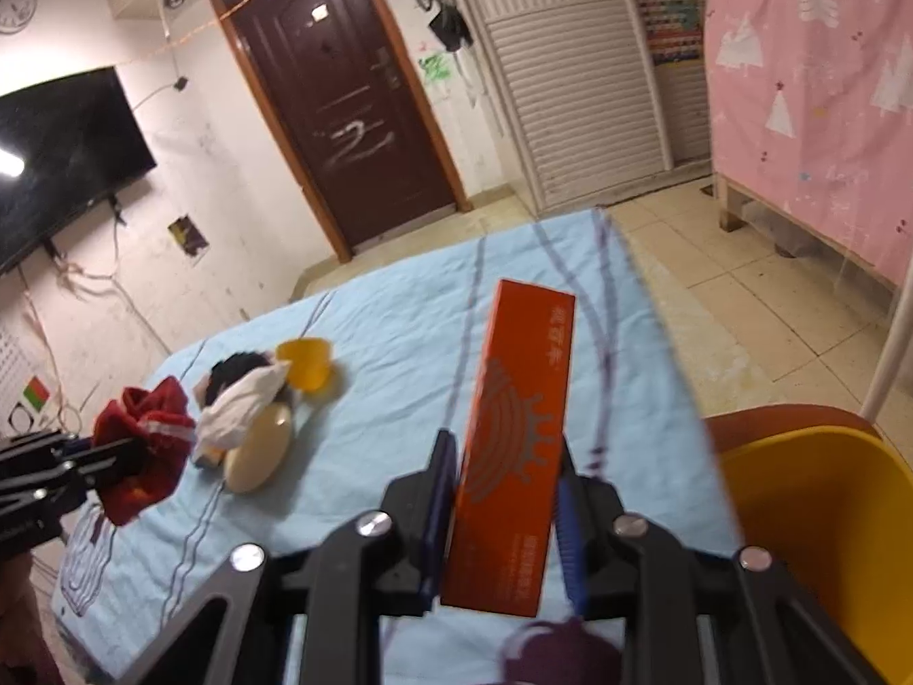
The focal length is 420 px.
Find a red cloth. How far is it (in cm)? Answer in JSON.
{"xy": [159, 471], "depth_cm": 14.4}
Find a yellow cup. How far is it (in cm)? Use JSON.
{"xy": [304, 362], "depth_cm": 26.3}
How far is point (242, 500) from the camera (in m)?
0.213
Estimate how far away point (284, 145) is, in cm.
198.6
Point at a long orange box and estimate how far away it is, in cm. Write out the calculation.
Pixel: (517, 437)
Edges: (465, 440), (562, 457)
Size in pixels = √((562 − 465)² + (457 − 440)²) = 98 px
Physical size ≈ 2.4 cm
Distance from the camera = focal length × physical size ÷ size in pixels = 420 × 2.4 ÷ 98 = 10.3 cm
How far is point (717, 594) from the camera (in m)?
0.063
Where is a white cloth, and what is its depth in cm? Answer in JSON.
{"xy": [242, 403], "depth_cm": 20.5}
